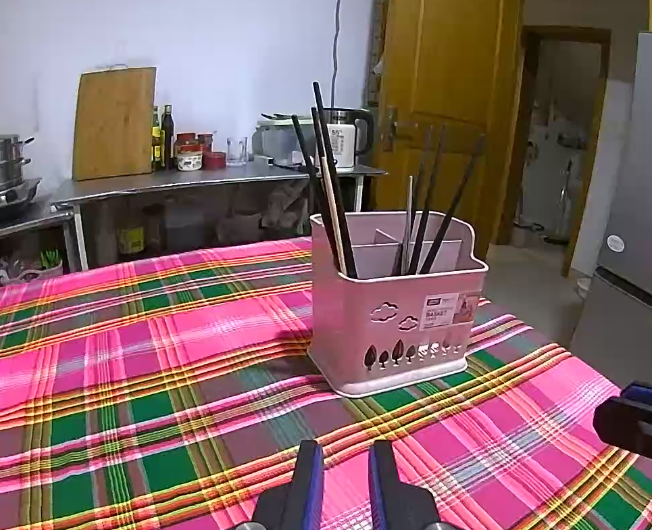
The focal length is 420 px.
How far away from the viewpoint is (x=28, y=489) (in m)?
0.219

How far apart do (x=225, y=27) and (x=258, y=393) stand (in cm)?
169.8

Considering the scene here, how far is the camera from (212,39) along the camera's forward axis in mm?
1539

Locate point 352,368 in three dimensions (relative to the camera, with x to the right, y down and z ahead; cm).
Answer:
(2.3, 8.9, 35.1)

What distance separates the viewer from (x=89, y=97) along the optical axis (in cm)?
136.5

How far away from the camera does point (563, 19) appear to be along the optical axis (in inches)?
98.28

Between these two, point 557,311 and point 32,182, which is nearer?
point 32,182

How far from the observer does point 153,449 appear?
0.278m

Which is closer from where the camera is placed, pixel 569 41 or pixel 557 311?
pixel 557 311

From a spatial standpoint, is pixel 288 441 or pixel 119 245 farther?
pixel 119 245

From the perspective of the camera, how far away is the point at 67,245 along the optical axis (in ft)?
3.682

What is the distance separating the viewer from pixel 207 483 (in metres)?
0.252

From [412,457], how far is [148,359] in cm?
27.4

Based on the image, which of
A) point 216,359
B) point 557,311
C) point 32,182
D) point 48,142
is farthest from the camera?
point 557,311

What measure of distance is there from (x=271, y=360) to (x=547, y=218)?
4.075 m

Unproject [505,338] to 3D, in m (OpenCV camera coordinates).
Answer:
(0.215, 0.082, 0.459)

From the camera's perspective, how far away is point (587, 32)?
235.2 centimetres

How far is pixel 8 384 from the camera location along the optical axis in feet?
1.075

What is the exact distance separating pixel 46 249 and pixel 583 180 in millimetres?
3268

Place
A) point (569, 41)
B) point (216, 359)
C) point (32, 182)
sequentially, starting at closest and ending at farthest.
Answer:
1. point (216, 359)
2. point (32, 182)
3. point (569, 41)

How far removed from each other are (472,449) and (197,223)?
5.074ft

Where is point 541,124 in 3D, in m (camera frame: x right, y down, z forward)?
(1.958, -1.412, 3.378)

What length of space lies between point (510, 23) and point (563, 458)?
2172 mm
